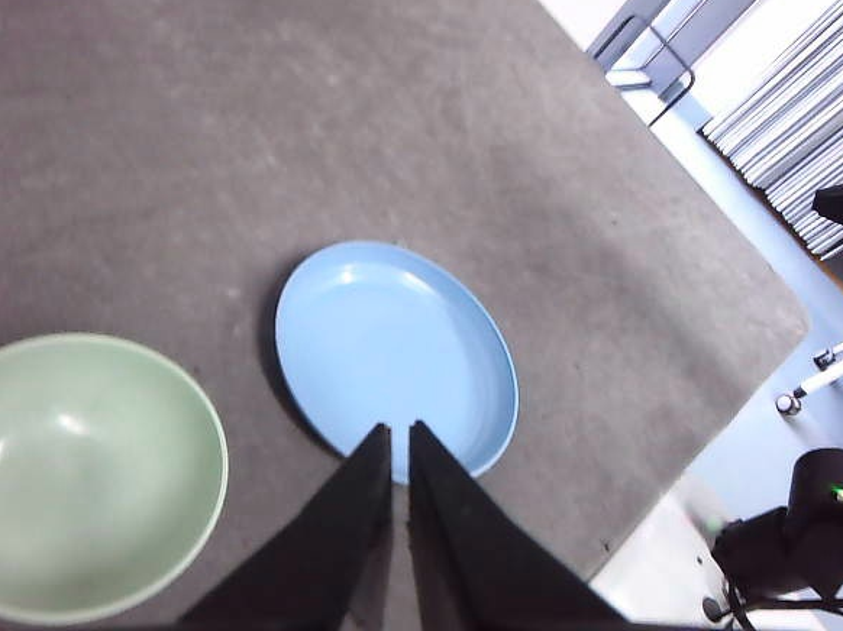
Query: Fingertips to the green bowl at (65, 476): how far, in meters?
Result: 0.300
